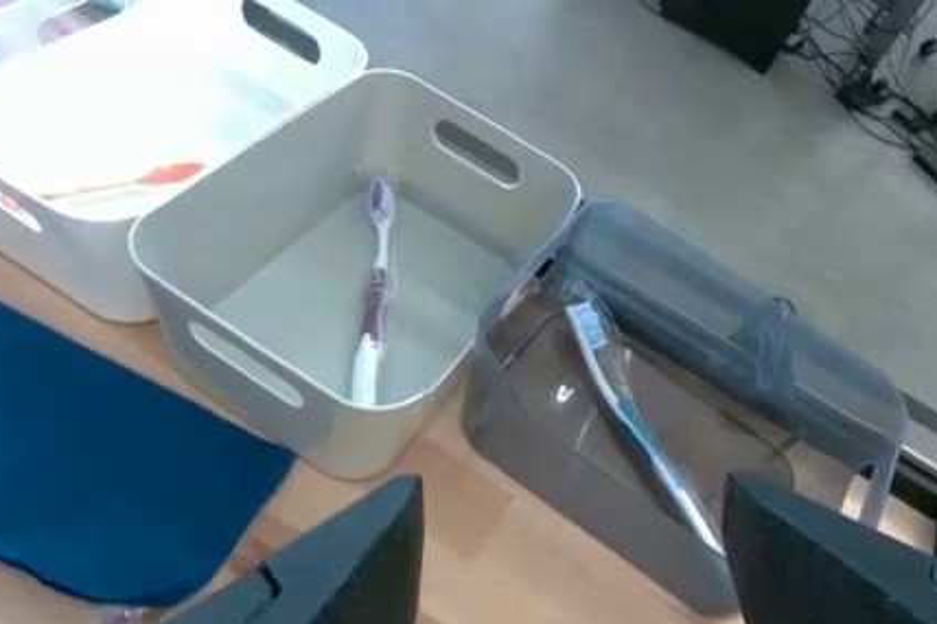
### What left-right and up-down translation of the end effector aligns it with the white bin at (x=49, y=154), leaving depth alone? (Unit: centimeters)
27.1 cm to the left and 4.0 cm up, then it's aligned.

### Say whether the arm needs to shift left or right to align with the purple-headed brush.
That's left.

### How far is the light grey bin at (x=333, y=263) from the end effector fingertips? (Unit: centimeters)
33.1 cm.

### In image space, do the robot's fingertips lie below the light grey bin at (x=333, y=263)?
Yes.

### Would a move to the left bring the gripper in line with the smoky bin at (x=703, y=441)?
No.

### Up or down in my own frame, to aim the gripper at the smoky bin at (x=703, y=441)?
For pointing at the smoky bin at (x=703, y=441), the required vertical shift in the gripper frame is down.

